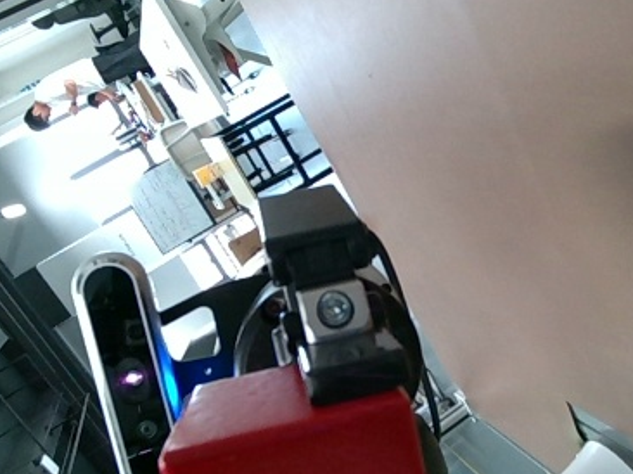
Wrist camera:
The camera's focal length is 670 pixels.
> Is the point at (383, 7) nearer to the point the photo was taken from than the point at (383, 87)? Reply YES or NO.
YES.
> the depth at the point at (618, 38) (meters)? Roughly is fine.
0.45 m.
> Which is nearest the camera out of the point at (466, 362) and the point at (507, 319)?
The point at (507, 319).
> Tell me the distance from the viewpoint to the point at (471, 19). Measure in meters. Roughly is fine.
0.62 m.
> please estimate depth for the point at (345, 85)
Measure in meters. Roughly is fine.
1.06 m.
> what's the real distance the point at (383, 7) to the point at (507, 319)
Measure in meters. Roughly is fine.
0.47 m.
